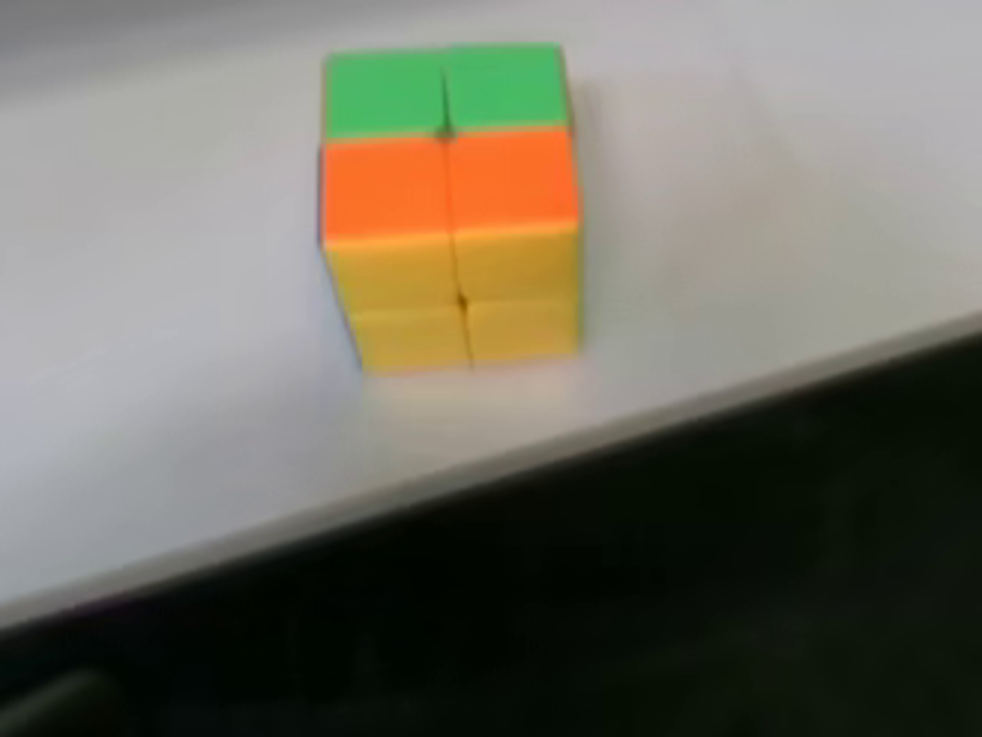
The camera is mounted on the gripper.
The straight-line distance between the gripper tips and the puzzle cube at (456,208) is 11.4 cm.
